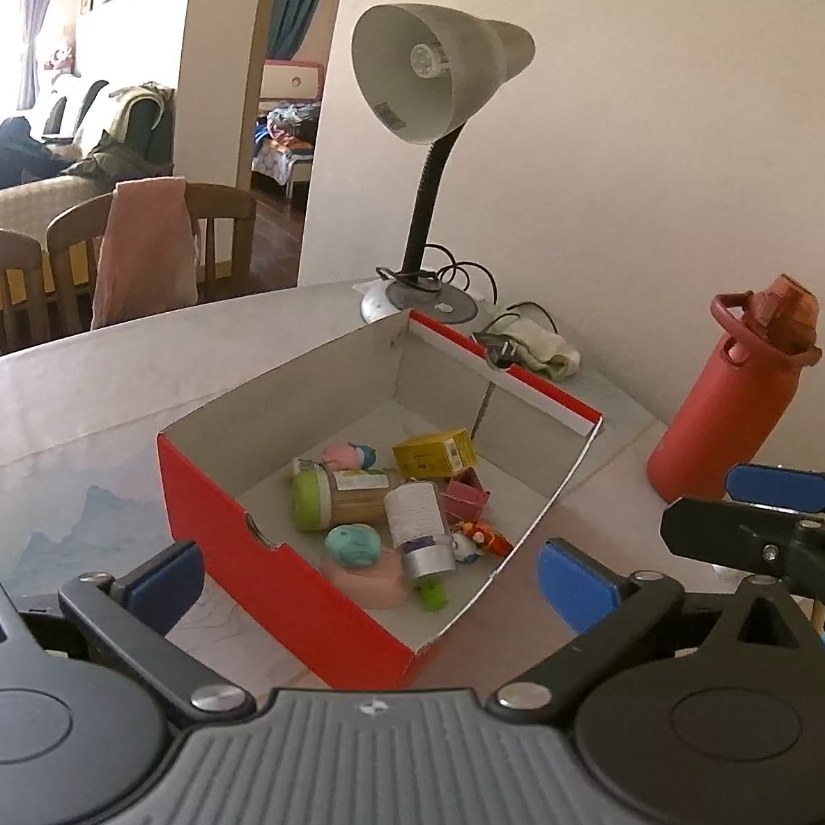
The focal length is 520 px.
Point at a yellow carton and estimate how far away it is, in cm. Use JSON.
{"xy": [437, 453], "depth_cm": 41.5}
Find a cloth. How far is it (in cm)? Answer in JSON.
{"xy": [151, 239], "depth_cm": 93.5}
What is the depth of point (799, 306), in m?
0.353
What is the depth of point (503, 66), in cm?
38.3
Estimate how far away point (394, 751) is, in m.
0.052
